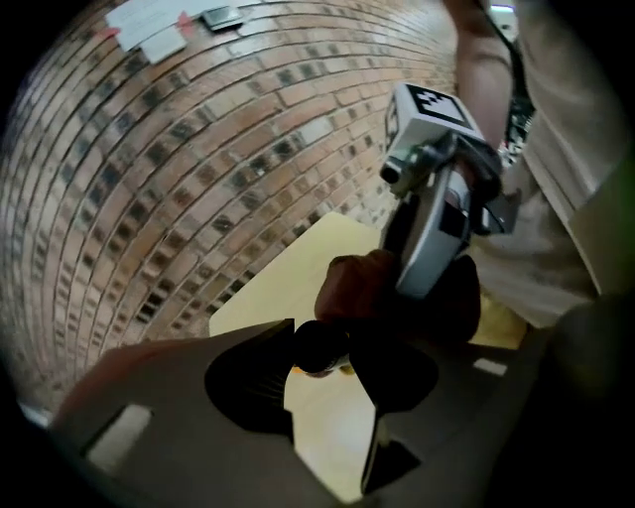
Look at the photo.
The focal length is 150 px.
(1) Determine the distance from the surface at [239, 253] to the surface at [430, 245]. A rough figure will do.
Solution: Around 0.47 metres.
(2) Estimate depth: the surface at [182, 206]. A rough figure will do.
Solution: Around 0.28 metres.
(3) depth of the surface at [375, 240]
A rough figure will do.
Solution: Around 0.37 metres.
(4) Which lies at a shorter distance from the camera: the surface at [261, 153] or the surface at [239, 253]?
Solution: The surface at [261, 153].
